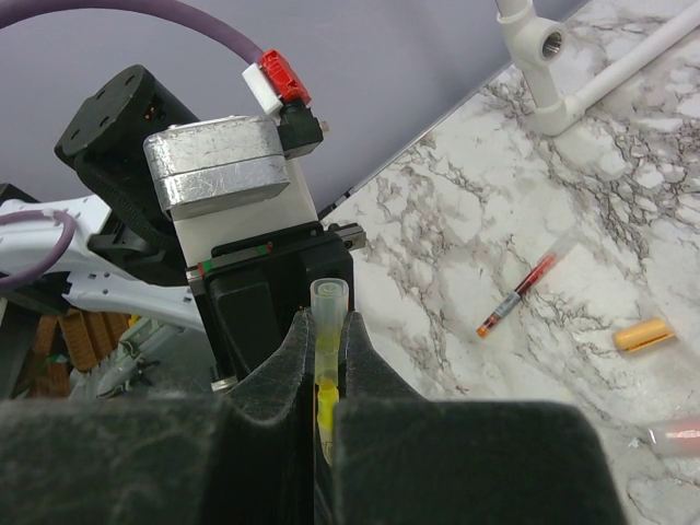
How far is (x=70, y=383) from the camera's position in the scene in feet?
6.565

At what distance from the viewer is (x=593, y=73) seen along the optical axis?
54.0 centimetres

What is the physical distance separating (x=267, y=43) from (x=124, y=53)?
172mm

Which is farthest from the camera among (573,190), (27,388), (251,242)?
(27,388)

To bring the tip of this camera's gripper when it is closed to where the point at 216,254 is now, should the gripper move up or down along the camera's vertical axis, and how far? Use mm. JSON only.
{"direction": "up", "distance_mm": 24}

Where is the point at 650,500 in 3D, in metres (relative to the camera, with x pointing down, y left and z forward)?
(0.178, -0.225, 0.321)

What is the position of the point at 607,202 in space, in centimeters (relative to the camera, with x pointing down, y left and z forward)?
(-6.6, -26.9, 45.0)

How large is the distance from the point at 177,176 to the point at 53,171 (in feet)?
1.863

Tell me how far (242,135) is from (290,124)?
0.064 feet

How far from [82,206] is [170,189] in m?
0.257

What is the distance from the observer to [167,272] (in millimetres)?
283

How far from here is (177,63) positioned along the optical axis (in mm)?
533

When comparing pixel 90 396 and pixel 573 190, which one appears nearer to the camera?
pixel 573 190

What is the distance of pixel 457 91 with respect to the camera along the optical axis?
692mm

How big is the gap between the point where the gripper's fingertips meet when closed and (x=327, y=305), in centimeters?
2.0

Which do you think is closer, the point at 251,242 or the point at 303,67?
the point at 251,242

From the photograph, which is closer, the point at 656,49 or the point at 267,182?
the point at 267,182

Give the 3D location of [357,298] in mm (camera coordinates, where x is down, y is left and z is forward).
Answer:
(44, -5, 583)

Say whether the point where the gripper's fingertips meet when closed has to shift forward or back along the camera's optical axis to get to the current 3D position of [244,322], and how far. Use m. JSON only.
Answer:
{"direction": "forward", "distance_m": 0.019}

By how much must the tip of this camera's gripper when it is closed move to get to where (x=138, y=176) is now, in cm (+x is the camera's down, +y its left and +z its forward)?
(-6.2, 9.7, 5.5)

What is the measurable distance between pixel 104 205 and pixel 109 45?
298 millimetres

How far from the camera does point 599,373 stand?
380mm

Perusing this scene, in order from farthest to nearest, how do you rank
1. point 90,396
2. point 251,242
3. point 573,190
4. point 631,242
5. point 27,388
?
1. point 27,388
2. point 90,396
3. point 573,190
4. point 631,242
5. point 251,242

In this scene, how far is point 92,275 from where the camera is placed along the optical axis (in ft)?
1.457

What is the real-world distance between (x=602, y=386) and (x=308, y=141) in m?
0.358

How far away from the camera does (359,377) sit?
88mm

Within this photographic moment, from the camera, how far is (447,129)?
64.1 centimetres
